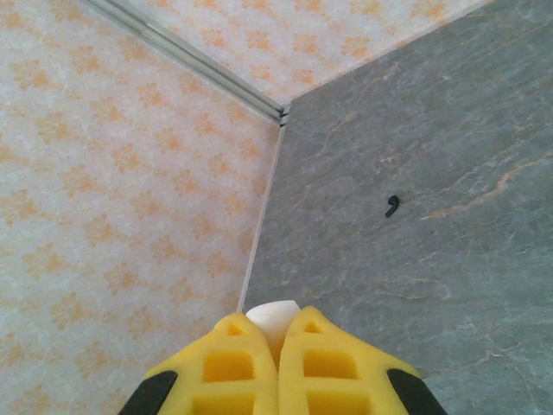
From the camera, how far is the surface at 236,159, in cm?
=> approx. 79.5 cm
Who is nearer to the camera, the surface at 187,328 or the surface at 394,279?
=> the surface at 394,279
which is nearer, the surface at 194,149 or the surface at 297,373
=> the surface at 297,373
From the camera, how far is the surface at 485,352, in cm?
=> approx. 33.2 cm
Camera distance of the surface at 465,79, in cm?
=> approx. 45.6 cm
